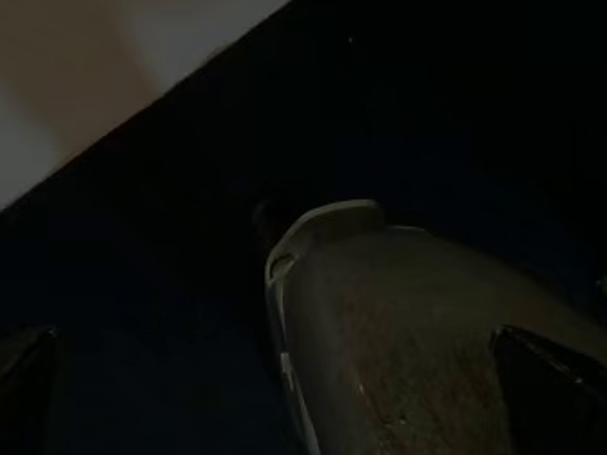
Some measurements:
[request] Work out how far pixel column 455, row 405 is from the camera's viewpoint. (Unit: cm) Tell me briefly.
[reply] About 12.5 centimetres.
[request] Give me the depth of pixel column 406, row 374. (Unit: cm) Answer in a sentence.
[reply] I'd say 13.5 centimetres.
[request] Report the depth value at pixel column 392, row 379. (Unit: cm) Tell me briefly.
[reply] 13.5 centimetres, roughly.
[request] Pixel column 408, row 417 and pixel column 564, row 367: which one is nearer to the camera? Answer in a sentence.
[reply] I'd say pixel column 564, row 367.
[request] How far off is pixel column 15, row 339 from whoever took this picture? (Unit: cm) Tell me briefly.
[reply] Looks like 9.7 centimetres.
